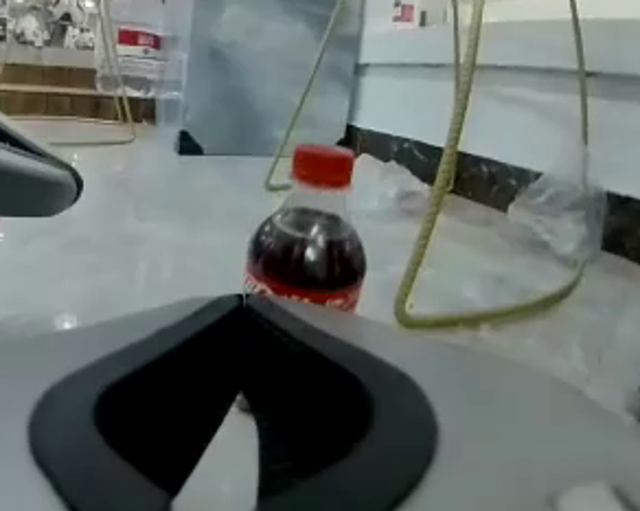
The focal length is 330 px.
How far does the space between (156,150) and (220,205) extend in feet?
1.25

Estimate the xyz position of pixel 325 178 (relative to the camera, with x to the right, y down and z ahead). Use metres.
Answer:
(0.003, -0.034, 0.148)

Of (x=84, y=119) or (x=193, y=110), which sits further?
(x=84, y=119)

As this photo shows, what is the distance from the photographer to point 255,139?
813 mm

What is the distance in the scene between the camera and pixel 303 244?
15.5cm

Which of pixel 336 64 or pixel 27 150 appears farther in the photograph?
pixel 336 64

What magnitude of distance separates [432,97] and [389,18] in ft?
1.00

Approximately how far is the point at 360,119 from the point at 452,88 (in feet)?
1.05

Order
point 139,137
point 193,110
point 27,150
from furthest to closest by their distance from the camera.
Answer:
point 139,137, point 193,110, point 27,150

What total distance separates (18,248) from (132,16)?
107.6 cm

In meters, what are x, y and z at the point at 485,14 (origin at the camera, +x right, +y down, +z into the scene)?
(0.514, -0.626, 0.751)

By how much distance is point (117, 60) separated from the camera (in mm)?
876

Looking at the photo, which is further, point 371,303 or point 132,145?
point 132,145

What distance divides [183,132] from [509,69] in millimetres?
755

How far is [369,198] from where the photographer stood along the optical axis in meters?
0.53

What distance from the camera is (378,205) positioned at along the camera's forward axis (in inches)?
20.88

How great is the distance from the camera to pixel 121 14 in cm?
81.3

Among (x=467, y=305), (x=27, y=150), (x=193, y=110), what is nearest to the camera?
(x=27, y=150)

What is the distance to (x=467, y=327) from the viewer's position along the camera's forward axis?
1.096 feet

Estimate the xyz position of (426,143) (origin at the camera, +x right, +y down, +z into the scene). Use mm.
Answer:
(279, -267, 815)

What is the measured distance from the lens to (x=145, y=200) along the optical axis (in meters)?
0.46

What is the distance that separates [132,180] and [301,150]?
492 mm

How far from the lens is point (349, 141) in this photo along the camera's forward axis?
1016 millimetres
